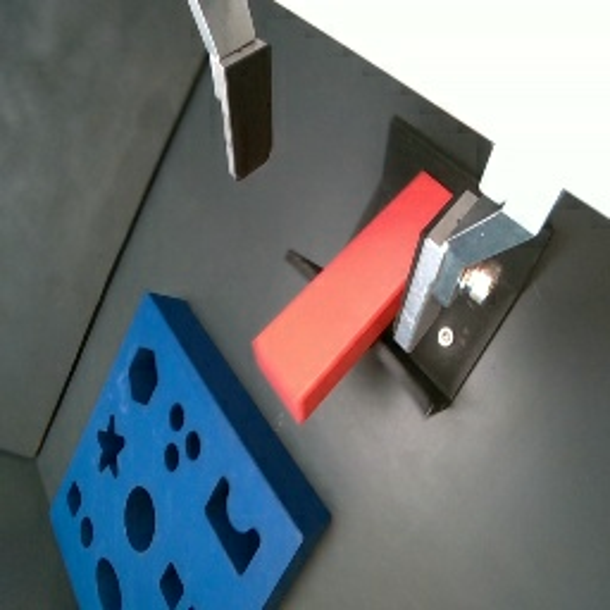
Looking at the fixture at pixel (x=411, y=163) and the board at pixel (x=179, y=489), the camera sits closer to the fixture.
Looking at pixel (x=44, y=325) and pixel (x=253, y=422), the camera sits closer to pixel (x=253, y=422).
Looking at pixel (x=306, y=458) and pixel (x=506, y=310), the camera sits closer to pixel (x=506, y=310).
